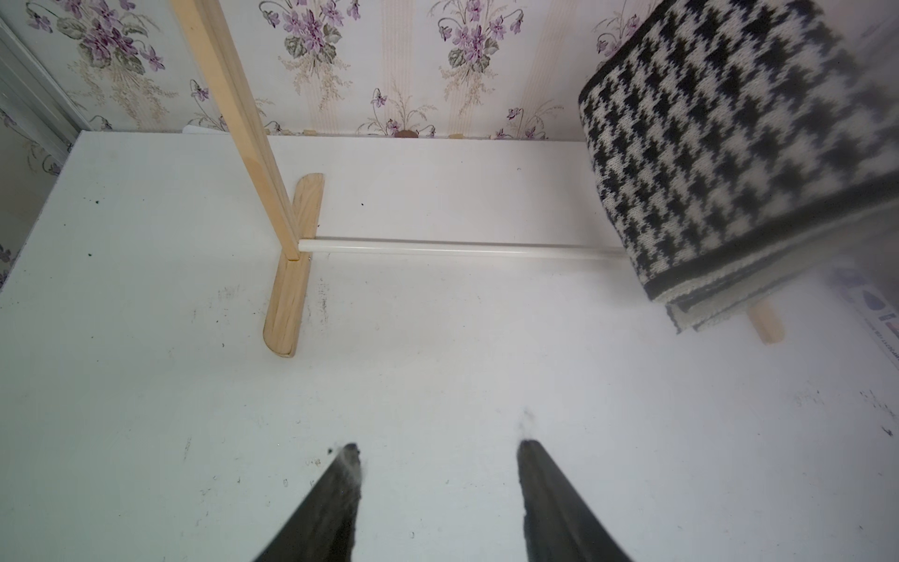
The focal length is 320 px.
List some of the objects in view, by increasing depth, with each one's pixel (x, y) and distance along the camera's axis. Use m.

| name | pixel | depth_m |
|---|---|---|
| wooden garment rack | [203, 23] | 0.172 |
| black white houndstooth scarf | [735, 146] | 0.222 |

